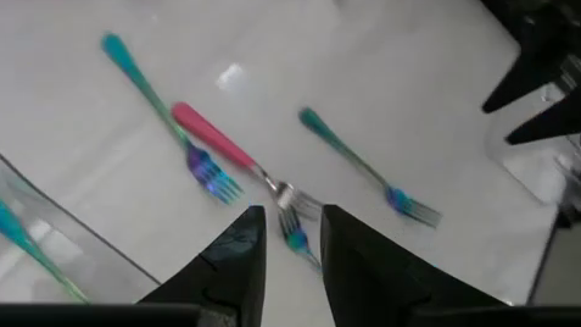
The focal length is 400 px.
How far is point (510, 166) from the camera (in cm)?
56.6
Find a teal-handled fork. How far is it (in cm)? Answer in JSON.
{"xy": [409, 208], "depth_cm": 47.1}
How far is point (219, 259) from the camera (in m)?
0.073
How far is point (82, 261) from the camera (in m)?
0.327
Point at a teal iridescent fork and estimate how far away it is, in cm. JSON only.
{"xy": [222, 187], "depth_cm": 38.6}
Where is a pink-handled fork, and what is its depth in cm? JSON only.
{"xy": [290, 197], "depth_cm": 41.8}
